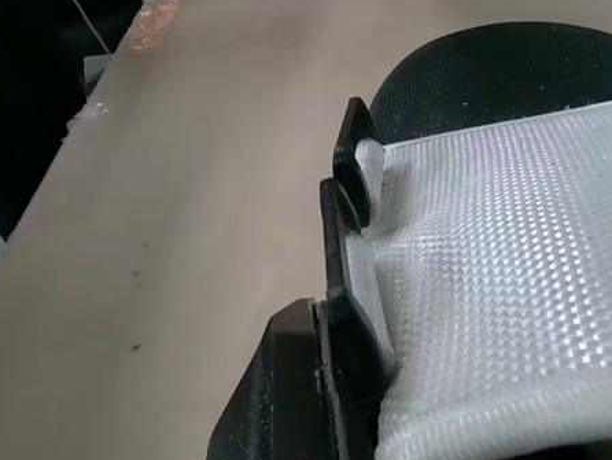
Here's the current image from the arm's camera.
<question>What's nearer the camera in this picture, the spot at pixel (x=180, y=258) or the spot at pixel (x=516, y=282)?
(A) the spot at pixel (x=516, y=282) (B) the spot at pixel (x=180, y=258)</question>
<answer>A</answer>
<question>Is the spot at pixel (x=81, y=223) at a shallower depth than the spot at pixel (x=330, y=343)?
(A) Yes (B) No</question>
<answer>B</answer>
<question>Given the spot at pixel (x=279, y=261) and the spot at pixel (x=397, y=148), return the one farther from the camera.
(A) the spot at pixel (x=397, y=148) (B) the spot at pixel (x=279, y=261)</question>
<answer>B</answer>
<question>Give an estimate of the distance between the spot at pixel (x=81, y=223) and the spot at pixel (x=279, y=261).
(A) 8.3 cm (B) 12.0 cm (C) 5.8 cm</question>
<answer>A</answer>
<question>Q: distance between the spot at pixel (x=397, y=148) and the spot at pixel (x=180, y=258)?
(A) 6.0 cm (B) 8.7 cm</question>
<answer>B</answer>
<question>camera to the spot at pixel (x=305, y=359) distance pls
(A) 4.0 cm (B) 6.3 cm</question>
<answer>B</answer>
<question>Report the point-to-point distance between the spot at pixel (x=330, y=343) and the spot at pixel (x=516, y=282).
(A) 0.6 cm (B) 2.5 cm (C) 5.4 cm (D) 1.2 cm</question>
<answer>B</answer>
